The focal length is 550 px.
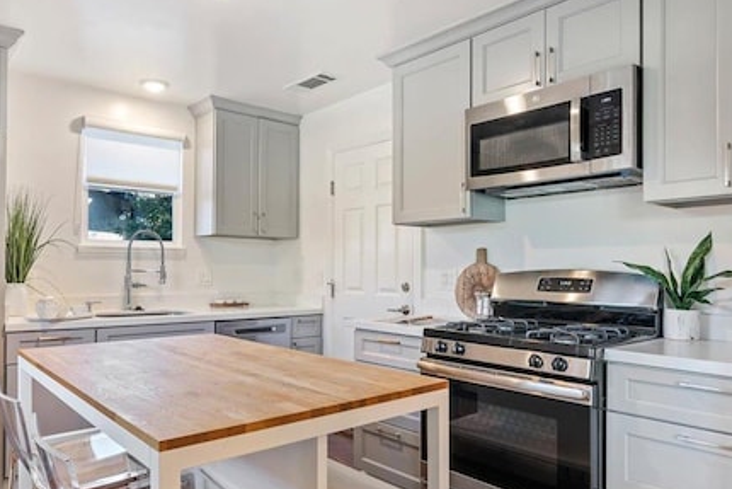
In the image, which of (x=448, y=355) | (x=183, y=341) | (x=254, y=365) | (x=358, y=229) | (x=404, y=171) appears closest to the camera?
(x=254, y=365)

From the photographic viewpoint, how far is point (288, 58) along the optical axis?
134 inches

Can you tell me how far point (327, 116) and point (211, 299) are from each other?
1.71 m

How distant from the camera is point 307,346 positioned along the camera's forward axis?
418 centimetres

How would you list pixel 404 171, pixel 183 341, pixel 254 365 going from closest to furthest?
pixel 254 365, pixel 183 341, pixel 404 171

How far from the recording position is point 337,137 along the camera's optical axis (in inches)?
171

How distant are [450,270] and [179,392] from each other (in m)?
2.42

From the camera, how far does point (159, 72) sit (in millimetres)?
3519

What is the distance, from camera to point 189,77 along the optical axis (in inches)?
143

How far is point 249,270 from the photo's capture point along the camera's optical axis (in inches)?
182

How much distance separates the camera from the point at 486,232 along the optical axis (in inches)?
130

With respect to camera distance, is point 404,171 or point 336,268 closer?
point 404,171

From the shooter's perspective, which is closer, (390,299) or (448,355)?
(448,355)

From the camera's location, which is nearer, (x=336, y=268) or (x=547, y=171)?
(x=547, y=171)

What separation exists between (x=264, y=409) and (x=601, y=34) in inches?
88.1

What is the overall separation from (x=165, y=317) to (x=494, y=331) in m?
1.97

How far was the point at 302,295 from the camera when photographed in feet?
14.9

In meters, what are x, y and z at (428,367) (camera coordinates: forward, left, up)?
(2.58, -0.28, -0.57)

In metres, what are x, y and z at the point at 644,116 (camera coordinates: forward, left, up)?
(2.43, -1.10, 0.50)

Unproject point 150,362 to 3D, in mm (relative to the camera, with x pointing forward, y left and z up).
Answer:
(1682, 689, -375)

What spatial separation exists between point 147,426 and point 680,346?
6.57 feet

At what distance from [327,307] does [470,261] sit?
1350 millimetres

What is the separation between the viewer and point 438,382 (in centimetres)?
143
